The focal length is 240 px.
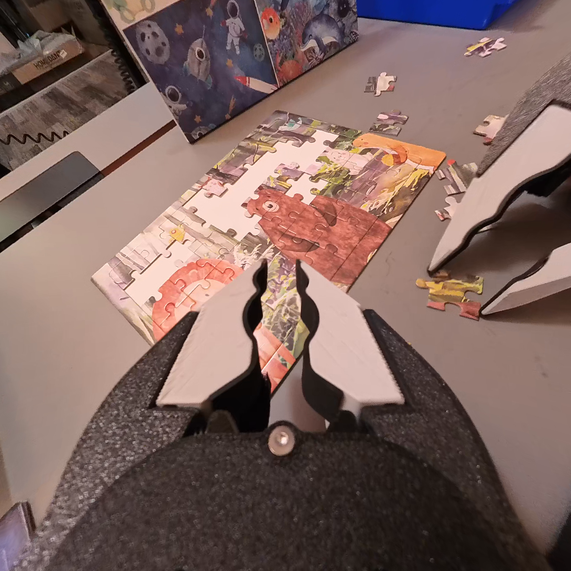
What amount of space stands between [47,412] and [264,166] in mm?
296

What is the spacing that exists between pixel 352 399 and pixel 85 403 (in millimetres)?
218

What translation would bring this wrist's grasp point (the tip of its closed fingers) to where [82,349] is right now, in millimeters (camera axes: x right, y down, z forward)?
(-175, 69, 54)

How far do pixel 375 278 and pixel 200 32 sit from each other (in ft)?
1.076

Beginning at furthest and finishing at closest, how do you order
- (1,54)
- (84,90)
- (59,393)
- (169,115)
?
1. (1,54)
2. (84,90)
3. (169,115)
4. (59,393)

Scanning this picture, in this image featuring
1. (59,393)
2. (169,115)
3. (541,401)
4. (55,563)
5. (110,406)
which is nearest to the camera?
(55,563)

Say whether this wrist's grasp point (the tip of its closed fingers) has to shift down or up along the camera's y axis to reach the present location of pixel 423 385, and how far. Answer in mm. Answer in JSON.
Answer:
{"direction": "down", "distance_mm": 42}

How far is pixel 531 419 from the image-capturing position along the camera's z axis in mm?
132

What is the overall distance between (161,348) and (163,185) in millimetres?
277

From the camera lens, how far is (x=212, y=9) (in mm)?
260

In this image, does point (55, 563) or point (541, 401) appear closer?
point (55, 563)

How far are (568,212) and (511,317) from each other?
0.104 metres

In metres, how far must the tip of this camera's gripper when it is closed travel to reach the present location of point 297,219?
0.089

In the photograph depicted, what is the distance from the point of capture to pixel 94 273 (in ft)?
0.804

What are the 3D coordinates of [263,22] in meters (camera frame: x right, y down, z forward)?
(-0.026, -0.318, 0.289)

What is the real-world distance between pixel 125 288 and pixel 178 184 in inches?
5.44

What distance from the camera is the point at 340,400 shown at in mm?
67

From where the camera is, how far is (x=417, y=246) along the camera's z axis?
0.632 feet

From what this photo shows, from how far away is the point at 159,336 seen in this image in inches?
7.78

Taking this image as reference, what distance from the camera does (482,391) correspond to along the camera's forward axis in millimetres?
142

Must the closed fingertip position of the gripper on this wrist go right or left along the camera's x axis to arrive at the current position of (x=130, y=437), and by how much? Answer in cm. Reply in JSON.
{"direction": "left", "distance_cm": 3.6}

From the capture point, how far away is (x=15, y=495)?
0.164 metres

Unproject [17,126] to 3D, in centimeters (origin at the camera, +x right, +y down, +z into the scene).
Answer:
(-244.5, -145.4, 218.7)

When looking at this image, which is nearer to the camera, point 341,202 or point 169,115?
point 341,202

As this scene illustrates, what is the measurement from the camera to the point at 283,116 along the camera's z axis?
1.004 feet

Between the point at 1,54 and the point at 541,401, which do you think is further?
the point at 1,54

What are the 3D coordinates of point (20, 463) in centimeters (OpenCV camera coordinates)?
(-19.1, 12.8, 17.3)
